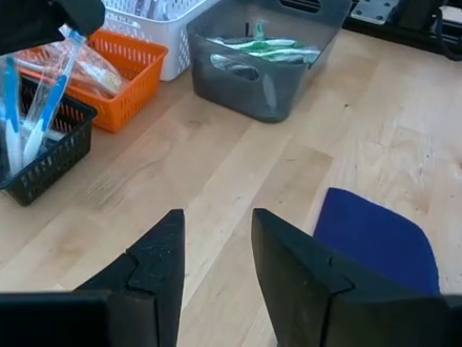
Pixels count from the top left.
How far ahead of the fingertips is the orange basket at 113,85, measured along the gripper's pointing direction? Roughly is fine. -> 26 centimeters.
What's the horizontal offset of the orange basket at 113,85 from the tool tip in this view? Roughly is fine. -> 8 centimeters left.
In the wrist view, how should the gripper be shifted to sit in line with the white basket at 182,16? Roughly is fine. -> 1 centimeter left, then 8 centimeters up.
How far must the jaws travel forward to reach the level of the white basket at 182,16? Roughly is fine. -> 31 centimeters.
